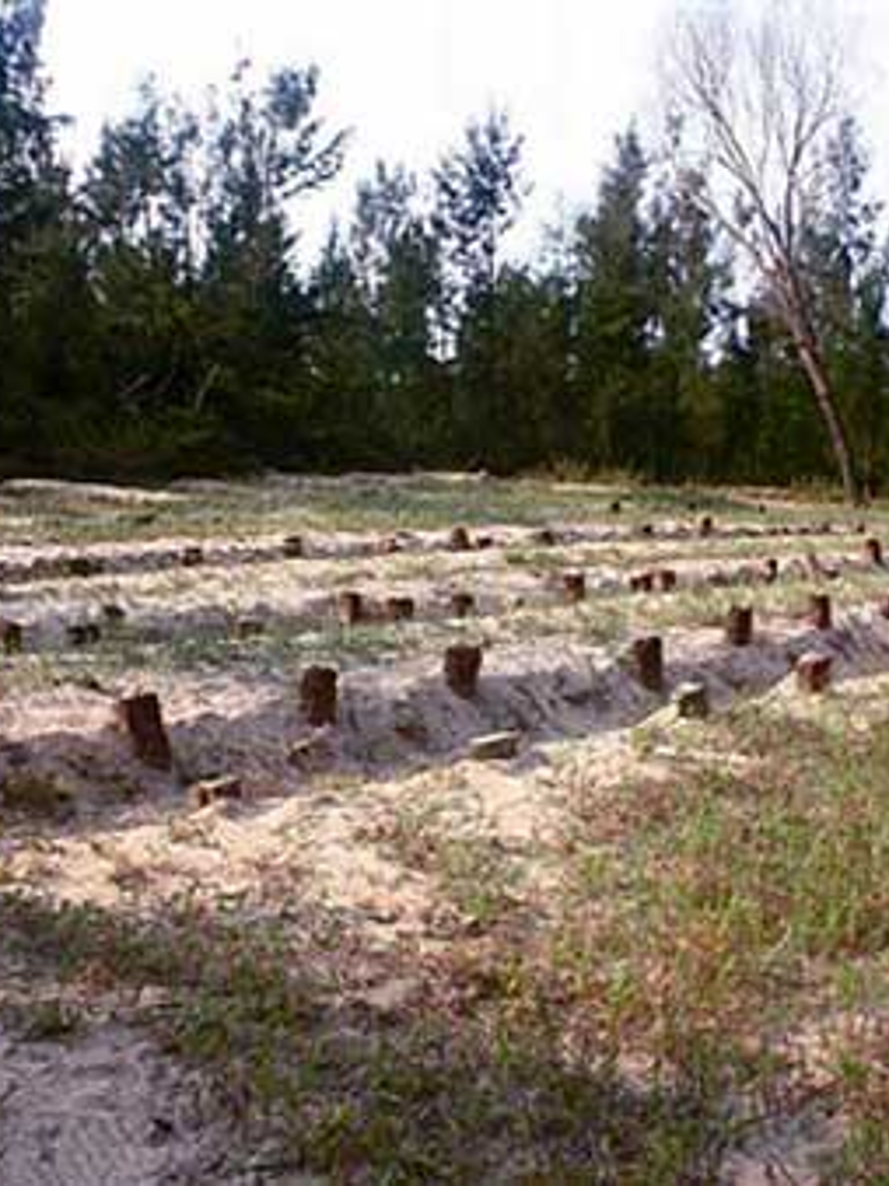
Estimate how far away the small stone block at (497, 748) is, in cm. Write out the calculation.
Edges: (467, 747), (522, 745)
True span: about 21.9 cm
Span in pixels = sqrt((522 - 467)^2 + (747 - 745)^2) = 55 px
Focal length: about 1410 px
Depth = focal length * true span / span in pixels = 1410 * 21.9 / 55 = 561.4 cm
